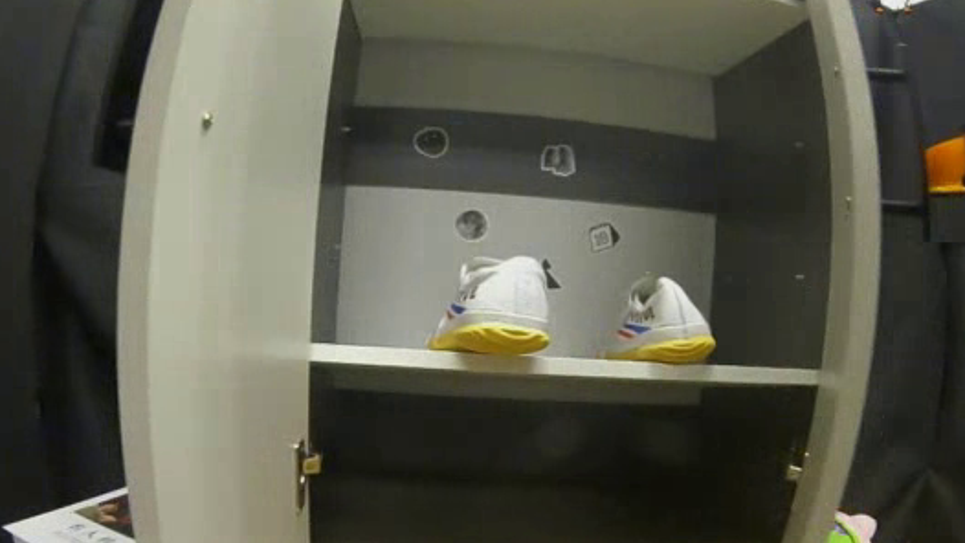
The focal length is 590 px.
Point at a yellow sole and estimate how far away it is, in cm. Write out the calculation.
Position in the image: (490, 338)
Endpoints: (435, 339), (549, 339)
Size in the image = 549 - 435 = 114 px
Physical size ≈ 8.7 cm
Distance = focal length · physical size / size in the image = 590 · 8.7 / 114 = 45.0 cm
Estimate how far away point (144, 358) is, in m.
0.21
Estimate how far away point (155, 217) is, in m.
0.20
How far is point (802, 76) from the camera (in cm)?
44.5
